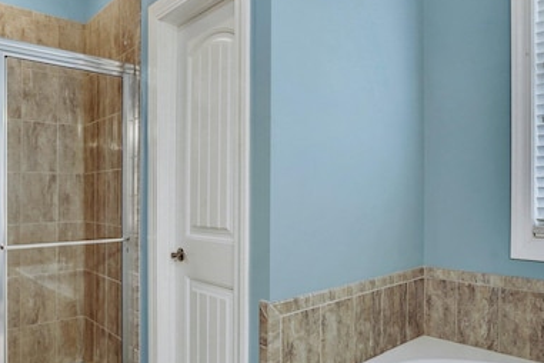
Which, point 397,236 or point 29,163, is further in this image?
point 29,163

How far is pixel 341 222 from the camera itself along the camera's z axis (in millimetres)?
1757

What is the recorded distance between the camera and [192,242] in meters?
2.13

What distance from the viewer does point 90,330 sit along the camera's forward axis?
2694mm

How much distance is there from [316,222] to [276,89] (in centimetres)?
52

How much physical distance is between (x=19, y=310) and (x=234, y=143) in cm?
161

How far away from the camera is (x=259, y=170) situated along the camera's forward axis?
1580 millimetres

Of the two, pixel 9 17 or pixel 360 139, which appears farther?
pixel 9 17

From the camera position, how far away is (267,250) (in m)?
1.53

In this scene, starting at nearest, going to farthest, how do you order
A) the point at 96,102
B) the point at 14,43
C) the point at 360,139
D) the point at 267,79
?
the point at 267,79
the point at 360,139
the point at 14,43
the point at 96,102

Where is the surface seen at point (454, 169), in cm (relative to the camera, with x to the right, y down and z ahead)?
(89, -6, 205)

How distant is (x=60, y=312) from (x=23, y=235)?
0.58 meters

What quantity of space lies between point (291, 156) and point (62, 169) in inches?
67.3

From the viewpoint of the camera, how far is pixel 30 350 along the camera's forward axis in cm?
249

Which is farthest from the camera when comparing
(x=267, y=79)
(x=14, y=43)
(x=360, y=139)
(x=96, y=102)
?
(x=96, y=102)

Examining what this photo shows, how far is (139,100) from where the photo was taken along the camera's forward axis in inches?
96.6

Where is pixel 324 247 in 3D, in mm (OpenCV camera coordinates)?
(214, 267, 1687)

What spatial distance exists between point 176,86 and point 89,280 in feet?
4.37

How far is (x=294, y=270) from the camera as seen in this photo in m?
1.58

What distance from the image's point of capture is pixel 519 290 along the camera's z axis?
1.77 m

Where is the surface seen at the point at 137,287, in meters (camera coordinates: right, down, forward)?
(-0.73, 0.59, 2.39)

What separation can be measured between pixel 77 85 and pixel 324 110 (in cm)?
164

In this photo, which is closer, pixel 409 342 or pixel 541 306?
pixel 541 306
